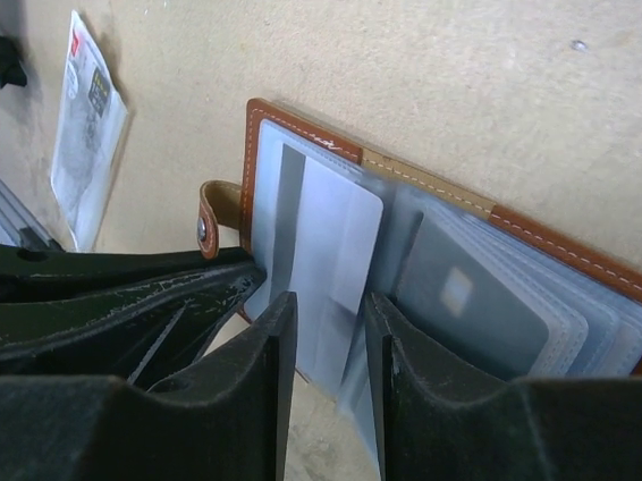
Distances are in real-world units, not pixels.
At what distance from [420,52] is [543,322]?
0.08 metres

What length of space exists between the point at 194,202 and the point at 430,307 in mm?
144

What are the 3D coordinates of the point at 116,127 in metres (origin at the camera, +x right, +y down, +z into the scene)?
(-0.121, -0.067, 0.268)

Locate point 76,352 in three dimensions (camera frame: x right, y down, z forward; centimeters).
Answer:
(-7.7, 3.5, 14.1)

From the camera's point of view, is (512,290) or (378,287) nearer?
(512,290)

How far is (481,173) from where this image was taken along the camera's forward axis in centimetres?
11.9

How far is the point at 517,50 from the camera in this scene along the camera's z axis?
10.6 cm

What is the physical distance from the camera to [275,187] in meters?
0.17

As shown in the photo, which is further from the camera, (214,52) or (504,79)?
(214,52)

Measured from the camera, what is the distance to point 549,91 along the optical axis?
103 millimetres

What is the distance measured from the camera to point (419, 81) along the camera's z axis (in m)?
0.13

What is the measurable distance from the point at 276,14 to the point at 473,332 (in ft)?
0.42

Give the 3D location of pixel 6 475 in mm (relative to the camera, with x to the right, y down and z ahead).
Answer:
(-22, 16, 30)

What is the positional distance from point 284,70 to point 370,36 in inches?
1.61

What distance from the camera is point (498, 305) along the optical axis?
11.6cm

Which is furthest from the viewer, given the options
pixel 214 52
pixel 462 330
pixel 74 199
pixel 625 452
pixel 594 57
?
pixel 74 199

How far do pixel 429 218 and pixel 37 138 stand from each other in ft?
1.33

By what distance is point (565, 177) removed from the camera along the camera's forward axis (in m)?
0.10

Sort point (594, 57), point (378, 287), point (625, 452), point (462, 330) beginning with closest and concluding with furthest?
point (625, 452), point (594, 57), point (462, 330), point (378, 287)

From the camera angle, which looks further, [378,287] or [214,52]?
[214,52]

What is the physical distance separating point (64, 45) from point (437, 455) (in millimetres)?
357

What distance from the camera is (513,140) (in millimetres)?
111

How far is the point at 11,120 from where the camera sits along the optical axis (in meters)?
0.45
